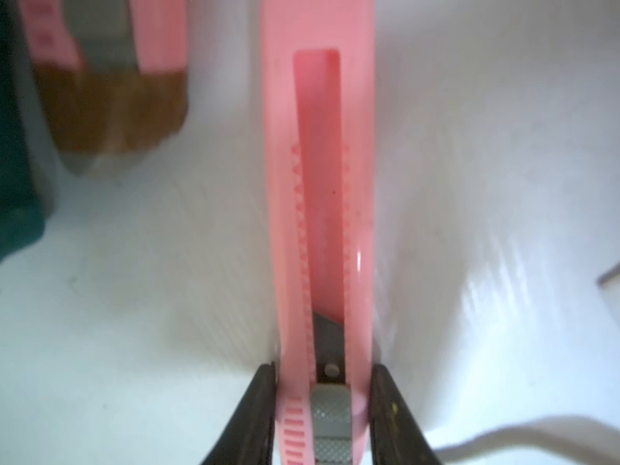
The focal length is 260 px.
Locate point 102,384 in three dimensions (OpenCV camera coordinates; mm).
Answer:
(-83, 57, 108)

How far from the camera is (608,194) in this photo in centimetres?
6.4

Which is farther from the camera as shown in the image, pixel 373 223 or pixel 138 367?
pixel 138 367

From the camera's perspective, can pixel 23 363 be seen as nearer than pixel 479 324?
No

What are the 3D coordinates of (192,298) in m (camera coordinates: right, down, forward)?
(-0.040, 0.021, 0.091)

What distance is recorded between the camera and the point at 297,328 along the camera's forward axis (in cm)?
7.9

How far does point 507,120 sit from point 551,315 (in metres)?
0.060

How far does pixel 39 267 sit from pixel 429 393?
14.3cm

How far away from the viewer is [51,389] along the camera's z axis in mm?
111

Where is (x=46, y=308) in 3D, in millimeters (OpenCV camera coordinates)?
(-94, 25, 97)

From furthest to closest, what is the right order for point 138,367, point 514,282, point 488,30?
1. point 138,367
2. point 514,282
3. point 488,30

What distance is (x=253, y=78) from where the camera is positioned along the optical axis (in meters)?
0.066

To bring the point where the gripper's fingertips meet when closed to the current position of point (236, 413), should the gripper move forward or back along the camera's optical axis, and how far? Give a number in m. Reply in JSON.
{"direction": "back", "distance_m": 0.024}

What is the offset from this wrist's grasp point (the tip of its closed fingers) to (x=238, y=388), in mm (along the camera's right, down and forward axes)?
(-33, 7, 9)

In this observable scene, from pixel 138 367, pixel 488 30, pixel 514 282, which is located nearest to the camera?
pixel 488 30

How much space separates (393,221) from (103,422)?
14.4 cm

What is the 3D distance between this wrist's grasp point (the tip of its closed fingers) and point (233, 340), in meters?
0.035

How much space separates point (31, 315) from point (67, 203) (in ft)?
0.157

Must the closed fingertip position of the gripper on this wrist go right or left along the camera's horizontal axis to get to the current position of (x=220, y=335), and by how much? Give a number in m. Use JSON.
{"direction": "left", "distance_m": 0.037}

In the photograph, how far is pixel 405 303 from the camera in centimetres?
8.4

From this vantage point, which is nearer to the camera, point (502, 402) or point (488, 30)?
point (488, 30)

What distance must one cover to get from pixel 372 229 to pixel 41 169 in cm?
9.7

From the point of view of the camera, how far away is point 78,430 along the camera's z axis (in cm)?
11.9

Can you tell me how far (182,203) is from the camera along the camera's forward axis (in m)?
0.079

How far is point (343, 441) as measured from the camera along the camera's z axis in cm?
8.5

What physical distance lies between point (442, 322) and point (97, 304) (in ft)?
0.393

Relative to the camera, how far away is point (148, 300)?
93 millimetres
